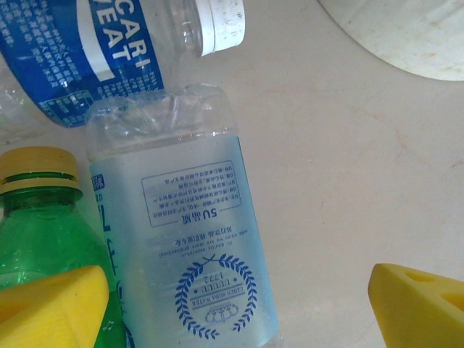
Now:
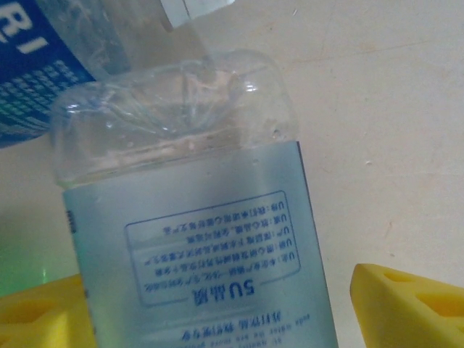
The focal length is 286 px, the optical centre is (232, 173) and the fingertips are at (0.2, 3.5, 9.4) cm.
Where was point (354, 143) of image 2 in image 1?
[301, 148]
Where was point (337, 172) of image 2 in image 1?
[290, 166]
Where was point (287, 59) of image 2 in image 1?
[262, 88]
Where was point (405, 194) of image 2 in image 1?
[332, 183]
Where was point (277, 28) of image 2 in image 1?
[256, 68]
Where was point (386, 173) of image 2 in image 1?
[321, 169]
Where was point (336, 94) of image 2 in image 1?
[292, 114]
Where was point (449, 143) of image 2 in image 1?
[357, 152]
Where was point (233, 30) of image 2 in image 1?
[227, 65]
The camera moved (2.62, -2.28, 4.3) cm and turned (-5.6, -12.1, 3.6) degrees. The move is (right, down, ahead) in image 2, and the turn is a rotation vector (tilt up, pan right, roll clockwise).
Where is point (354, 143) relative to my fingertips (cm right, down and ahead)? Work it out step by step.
Same point in image 1: (301, 148)
Lens distortion: small
Without the rotation = (301, 148) rotated by (5.6, 12.1, -3.6) degrees = (368, 110)
Disparity in y = 110 − 143 = -33 px
Pixels from centre = 110 − 173 = -63 px
Depth = (focal length × move down − pixels from centre × move ahead) / disparity = (286 × (-2.28) − (-63) × 4.3) / (-33) = (-652.08 − (-270.9)) / (-33) = -381.18 / (-33) = 11.6 cm
Right of the camera = (x − centre x) × depth / focal length = (354 − 232) × 11.6 / 286 = 4.9 cm
Down from the camera = (y − centre y) × depth / focal length = (143 − 173) × 11.6 / 286 = -1.2 cm
Offset = (right, down, depth) − fingertips = (4.9, -1.2, 11.6) − (0.2, 3.5, 9.4) = (4.7, -4.7, 2.2) cm
Between the fingers? no
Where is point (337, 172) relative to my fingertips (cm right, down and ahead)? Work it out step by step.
Same point in image 1: (290, 166)
Lens distortion: small
Without the rotation = (290, 166) rotated by (5.6, 12.1, -3.6) degrees = (356, 130)
Disparity in y = 130 − 172 = -42 px
Pixels from centre = 130 − 173 = -43 px
Depth = (focal length × move down − pixels from centre × move ahead) / disparity = (286 × (-2.28) − (-43) × 4.3) / (-42) = (-652.08 − (-184.9)) / (-42) = -467.18 / (-42) = 11.1 cm
Right of the camera = (x − centre x) × depth / focal length = (337 − 232) × 11.1 / 286 = 4.1 cm
Down from the camera = (y − centre y) × depth / focal length = (172 − 173) × 11.1 / 286 = 0.0 cm
Offset = (right, down, depth) − fingertips = (4.1, 0.0, 11.1) − (0.2, 3.5, 9.4) = (3.9, -3.5, 1.7) cm
Between the fingers? no
